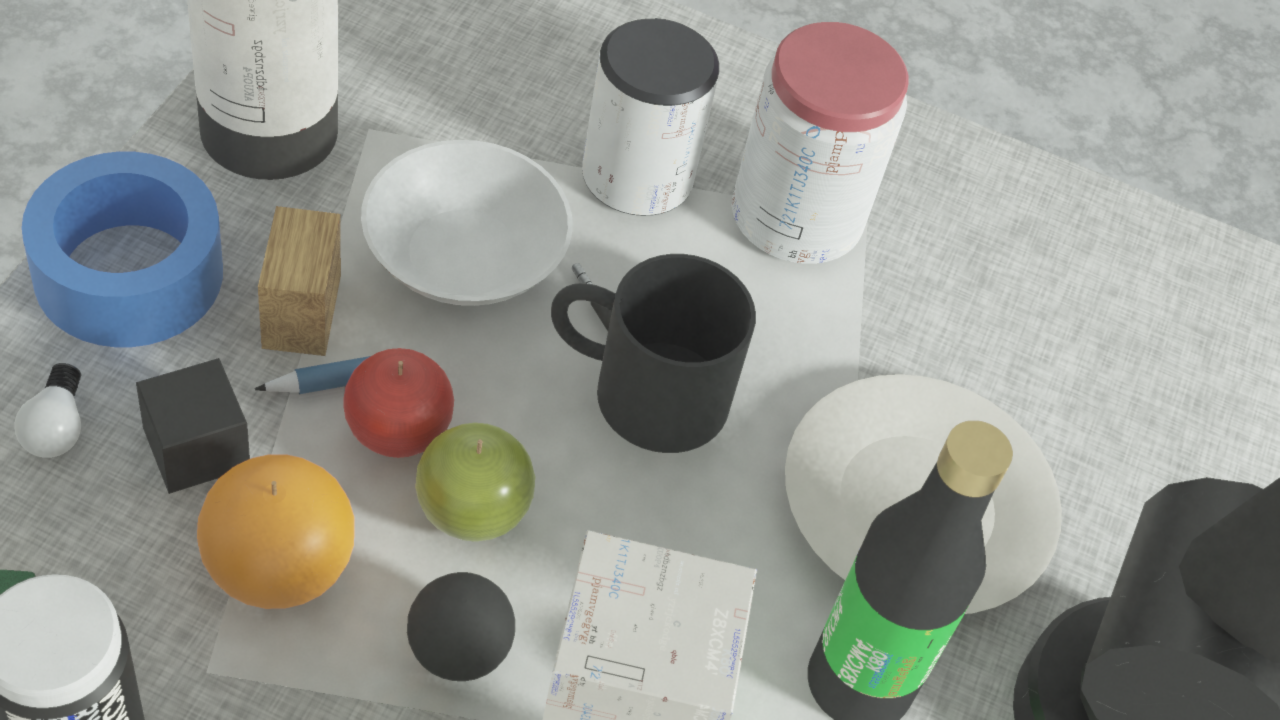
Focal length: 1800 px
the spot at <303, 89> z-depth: 109cm
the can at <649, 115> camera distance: 108cm
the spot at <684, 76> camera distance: 109cm
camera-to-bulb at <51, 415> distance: 98cm
